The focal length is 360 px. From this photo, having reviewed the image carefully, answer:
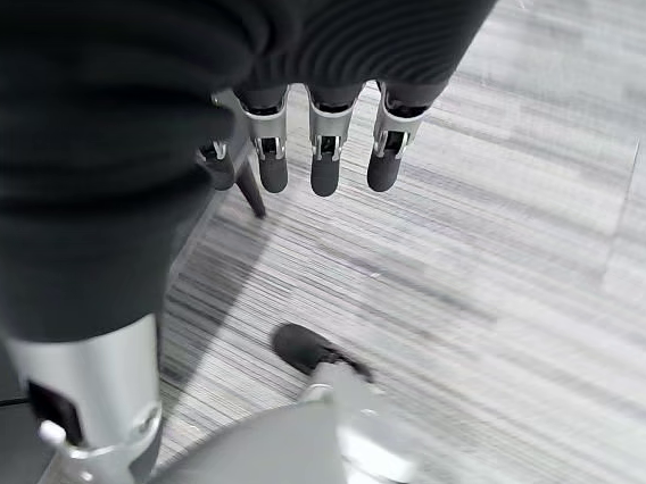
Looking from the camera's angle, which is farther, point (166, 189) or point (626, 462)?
point (626, 462)

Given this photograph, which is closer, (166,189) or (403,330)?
(166,189)

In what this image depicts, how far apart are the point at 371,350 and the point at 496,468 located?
0.798 feet

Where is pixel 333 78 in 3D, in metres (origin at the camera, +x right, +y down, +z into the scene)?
(0.003, -0.042, 0.097)

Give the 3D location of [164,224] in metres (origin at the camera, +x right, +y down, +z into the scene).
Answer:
(-0.028, -0.003, 0.062)

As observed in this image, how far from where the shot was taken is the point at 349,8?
0.076 m

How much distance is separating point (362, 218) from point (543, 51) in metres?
0.500

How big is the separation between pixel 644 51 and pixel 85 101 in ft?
3.388

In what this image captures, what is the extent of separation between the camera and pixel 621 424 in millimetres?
538

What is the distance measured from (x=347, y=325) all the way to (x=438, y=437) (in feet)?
0.712

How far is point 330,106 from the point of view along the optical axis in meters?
0.156

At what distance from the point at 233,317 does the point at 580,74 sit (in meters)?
0.804

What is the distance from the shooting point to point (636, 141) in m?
0.697

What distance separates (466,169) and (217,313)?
52.4 centimetres

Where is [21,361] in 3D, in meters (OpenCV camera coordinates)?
(-0.053, 0.021, 0.058)

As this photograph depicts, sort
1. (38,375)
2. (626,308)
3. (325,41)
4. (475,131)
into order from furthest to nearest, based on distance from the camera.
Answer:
1. (475,131)
2. (626,308)
3. (325,41)
4. (38,375)

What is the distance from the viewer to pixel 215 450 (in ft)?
0.361

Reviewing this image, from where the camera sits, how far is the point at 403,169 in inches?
27.54

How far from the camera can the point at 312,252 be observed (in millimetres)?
651

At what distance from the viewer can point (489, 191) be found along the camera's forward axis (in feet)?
2.223

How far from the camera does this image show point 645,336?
0.581m

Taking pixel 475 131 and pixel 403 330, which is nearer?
pixel 403 330

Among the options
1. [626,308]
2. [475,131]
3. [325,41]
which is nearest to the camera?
[325,41]
